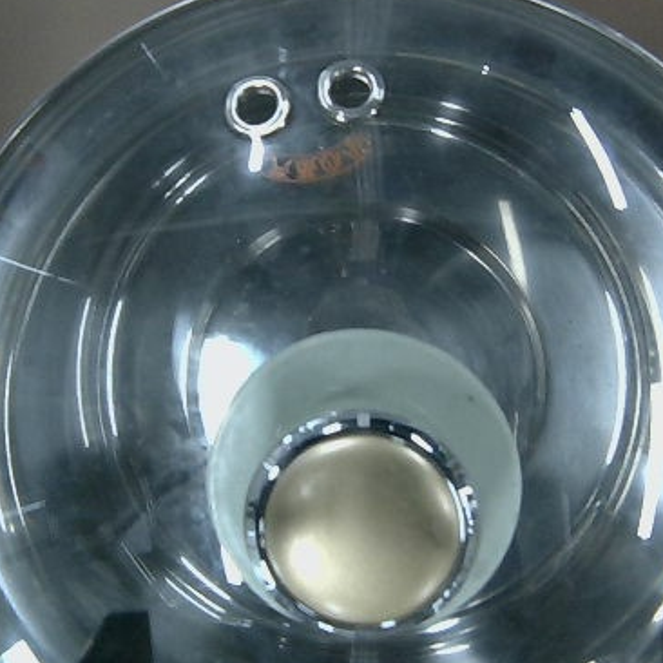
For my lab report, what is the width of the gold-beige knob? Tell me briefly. roughly 1.5 in
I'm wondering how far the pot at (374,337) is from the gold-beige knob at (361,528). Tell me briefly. Around 1.6 in, point to point.
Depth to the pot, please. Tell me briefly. About 7.0 in from the camera.
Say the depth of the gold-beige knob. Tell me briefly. About 6.1 in from the camera.
